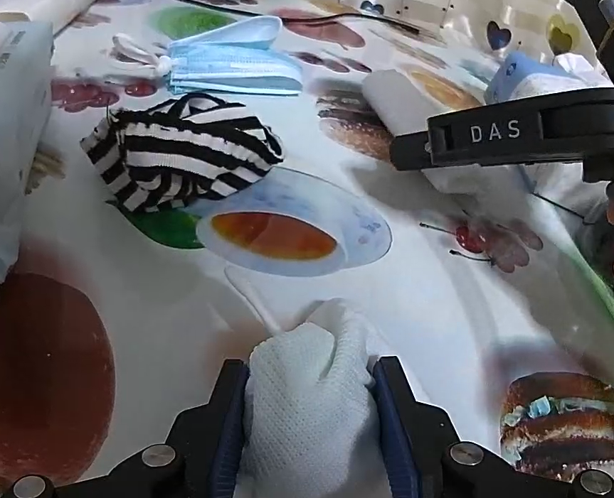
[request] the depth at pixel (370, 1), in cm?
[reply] 56.4
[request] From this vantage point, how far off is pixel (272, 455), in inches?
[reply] 3.7
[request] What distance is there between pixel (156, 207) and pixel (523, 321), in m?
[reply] 0.168
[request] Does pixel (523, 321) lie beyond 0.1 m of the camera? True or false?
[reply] True
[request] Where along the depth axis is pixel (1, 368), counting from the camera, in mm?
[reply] 109
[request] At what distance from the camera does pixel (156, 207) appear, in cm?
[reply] 16.8
